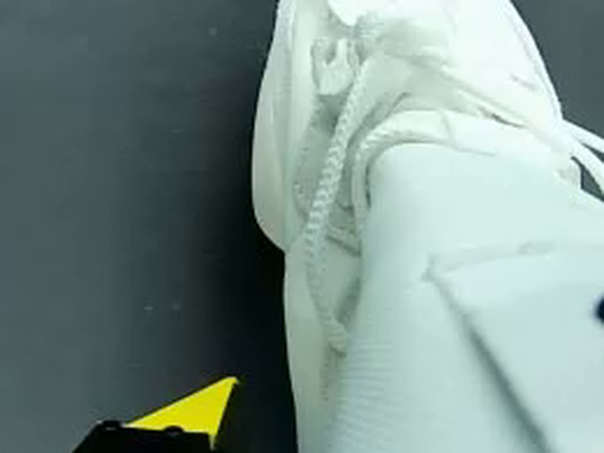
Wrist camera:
distance camera to pixel (x=56, y=42)	7.2 inches
est. distance pixel (x=188, y=447) to pixel (x=63, y=179)	5.2 inches
pixel (x=65, y=72) distance from viewpoint	7.2 inches
pixel (x=188, y=447) range from camera	3.3 inches
pixel (x=264, y=384) distance from pixel (x=234, y=5)	5.9 inches
pixel (x=234, y=5) depth estimate	7.4 inches
